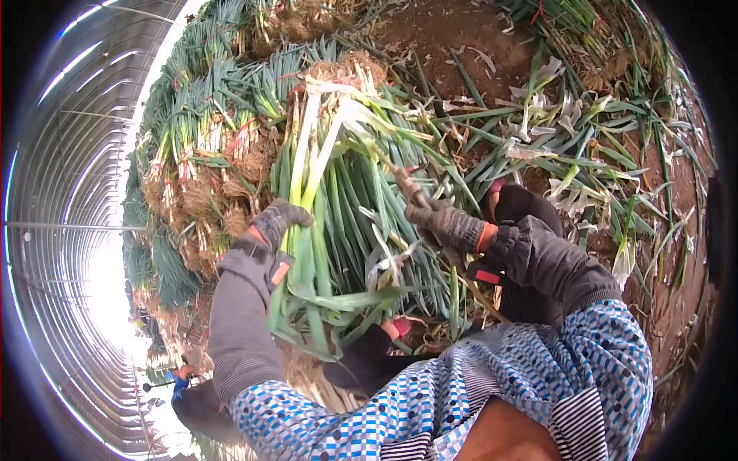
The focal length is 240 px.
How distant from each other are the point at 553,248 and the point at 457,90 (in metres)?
0.776

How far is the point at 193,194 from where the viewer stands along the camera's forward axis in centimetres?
82.5

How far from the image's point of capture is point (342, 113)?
18.78 inches

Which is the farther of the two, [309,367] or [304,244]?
[309,367]

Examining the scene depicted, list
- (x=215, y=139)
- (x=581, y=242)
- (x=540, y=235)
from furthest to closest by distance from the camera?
1. (x=215, y=139)
2. (x=581, y=242)
3. (x=540, y=235)

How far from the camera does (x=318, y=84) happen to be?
430 mm

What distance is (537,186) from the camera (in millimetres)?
651

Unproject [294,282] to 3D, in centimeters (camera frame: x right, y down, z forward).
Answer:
(-12.8, 9.5, 40.3)

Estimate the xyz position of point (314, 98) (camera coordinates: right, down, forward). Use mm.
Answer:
(-109, -283, 444)

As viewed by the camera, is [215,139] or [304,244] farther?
[215,139]

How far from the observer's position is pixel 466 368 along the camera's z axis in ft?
0.796

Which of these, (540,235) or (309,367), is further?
(309,367)

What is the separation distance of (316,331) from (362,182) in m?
0.434

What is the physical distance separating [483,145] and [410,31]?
2.338 feet

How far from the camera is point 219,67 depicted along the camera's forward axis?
91.4 centimetres

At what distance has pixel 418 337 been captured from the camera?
0.848 meters

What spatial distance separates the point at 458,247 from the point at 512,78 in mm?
833

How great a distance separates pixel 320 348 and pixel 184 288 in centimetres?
199.8

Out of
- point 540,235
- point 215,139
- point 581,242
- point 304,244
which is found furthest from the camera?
point 215,139

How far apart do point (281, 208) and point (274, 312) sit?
193 millimetres

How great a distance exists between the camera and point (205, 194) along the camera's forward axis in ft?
2.866

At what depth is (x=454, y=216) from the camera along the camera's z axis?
1.087 ft

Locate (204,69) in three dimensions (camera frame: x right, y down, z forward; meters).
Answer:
(-1.109, -1.101, 1.047)
